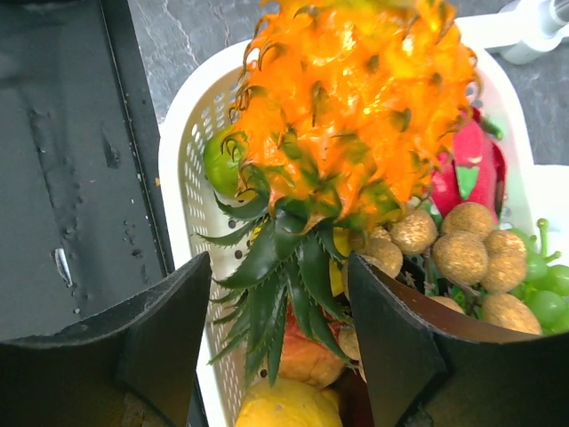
| remaining stroke from fingertips to the orange pineapple at x=356, y=107 | 0.8 inches |
| remaining TCP advance to the basket at x=182, y=160 | 2.4 inches |
| sensor-to-pink dragon fruit at x=467, y=164 distance | 7.9 inches |
| the basket at x=182, y=160 L-R distance from jaws | left 2.0 inches |
| hand lateral shift for the pink dragon fruit at x=467, y=164 | right 4.3 inches |
